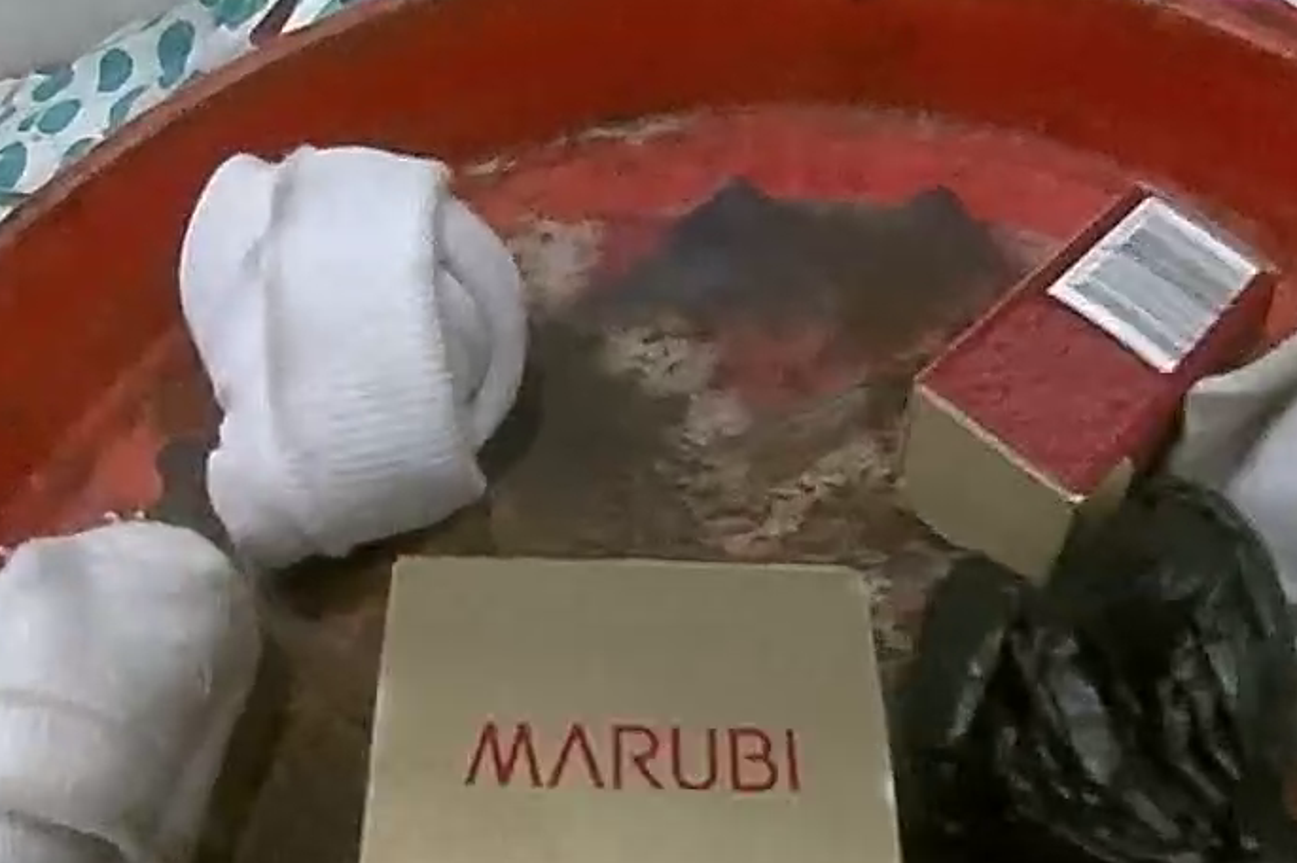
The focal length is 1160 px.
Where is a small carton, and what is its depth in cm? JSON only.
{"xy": [629, 824], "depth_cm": 9.3}
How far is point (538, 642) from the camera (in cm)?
10.2
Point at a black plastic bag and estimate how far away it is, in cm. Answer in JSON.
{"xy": [1091, 729], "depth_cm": 12.0}
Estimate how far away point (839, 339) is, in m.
0.189
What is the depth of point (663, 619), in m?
0.103
